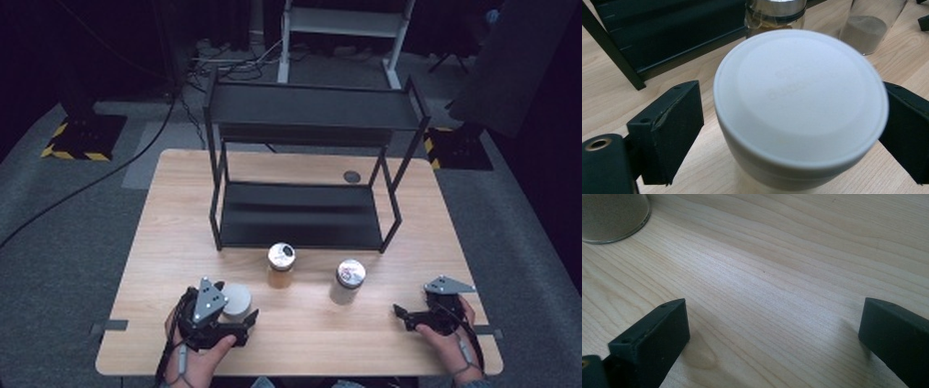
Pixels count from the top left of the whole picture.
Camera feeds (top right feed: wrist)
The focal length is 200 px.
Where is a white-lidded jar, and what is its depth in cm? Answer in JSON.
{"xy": [800, 112], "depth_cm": 5.7}
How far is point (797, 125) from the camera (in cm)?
5.4
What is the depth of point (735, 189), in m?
0.167
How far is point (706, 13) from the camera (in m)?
0.306
